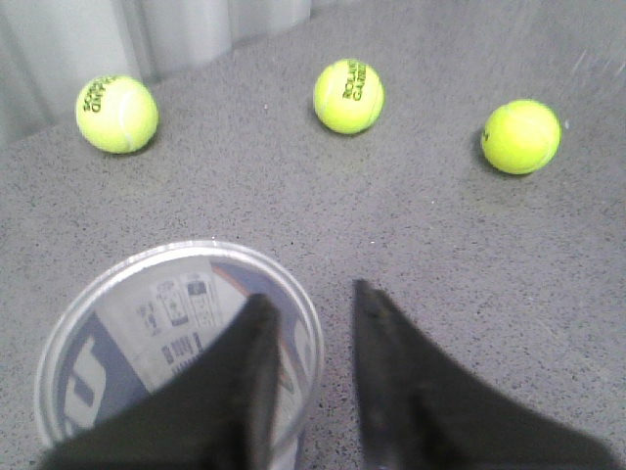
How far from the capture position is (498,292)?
38.6cm

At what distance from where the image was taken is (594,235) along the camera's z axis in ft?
1.406

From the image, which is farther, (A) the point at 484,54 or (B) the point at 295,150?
(A) the point at 484,54

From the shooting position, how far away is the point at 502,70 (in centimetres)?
56.4

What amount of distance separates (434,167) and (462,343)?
173 millimetres

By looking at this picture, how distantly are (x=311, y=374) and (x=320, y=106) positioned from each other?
37.7 centimetres

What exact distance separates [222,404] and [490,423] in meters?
0.036

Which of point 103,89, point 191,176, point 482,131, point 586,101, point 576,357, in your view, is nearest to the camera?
point 576,357

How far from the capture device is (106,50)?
0.411m

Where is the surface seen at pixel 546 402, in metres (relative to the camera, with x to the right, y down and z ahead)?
(0.161, 0.129, 0.336)

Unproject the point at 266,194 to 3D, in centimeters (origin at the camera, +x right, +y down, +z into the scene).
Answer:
(-4.2, -1.9, 42.6)

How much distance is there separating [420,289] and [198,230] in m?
0.186

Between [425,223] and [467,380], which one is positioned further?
[425,223]

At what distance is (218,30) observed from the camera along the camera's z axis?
0.487 meters

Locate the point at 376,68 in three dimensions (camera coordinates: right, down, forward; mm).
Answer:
(71, -166, 546)

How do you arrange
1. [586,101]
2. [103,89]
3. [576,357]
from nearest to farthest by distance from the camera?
[576,357] → [103,89] → [586,101]

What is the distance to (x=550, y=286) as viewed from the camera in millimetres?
393

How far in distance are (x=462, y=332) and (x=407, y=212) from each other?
0.113 metres

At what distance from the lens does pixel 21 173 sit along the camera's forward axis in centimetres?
41.5

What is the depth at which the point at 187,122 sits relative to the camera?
47.0 centimetres

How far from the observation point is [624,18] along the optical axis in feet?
2.156

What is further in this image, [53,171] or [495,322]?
[53,171]

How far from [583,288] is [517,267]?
0.053m
